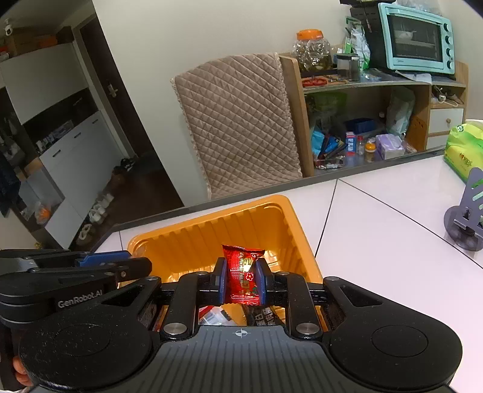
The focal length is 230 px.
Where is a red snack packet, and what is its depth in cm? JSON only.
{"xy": [242, 290], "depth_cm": 13.5}
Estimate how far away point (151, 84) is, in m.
0.947
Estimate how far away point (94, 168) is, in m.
2.128
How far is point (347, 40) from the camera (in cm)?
74.7
